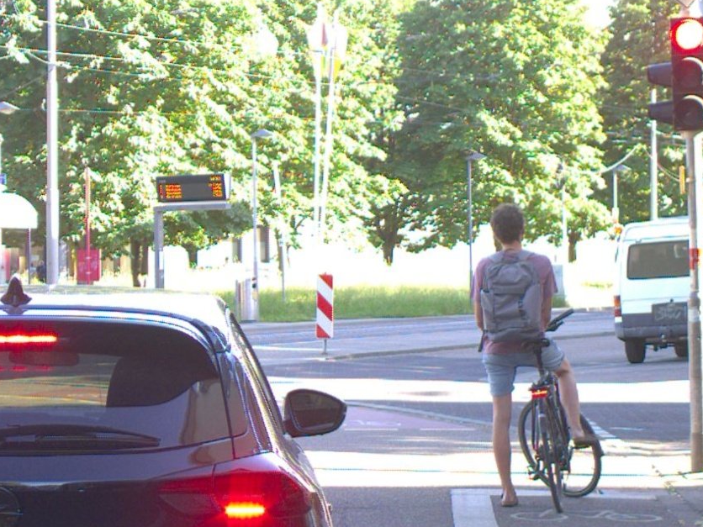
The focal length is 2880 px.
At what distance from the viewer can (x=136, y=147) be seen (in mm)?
76043

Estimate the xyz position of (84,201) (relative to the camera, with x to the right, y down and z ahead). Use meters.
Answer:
(-7.08, -1.64, 76.22)

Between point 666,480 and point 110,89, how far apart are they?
56.7 metres

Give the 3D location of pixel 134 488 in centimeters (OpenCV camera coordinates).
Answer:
(-52, 54, 695)

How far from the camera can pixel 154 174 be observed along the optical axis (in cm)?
7640

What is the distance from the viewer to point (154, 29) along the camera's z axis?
7418 cm

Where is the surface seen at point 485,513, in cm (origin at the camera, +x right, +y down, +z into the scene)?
(81, 150, 1742)

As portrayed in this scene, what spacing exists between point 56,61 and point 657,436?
50.5 m

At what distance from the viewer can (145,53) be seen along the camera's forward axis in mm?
73316

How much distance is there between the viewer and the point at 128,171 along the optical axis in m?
76.1

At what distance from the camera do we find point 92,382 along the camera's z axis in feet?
24.0

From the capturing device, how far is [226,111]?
77.1 m

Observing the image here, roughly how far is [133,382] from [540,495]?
1094cm

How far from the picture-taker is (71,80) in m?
74.1

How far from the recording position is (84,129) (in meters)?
75.8
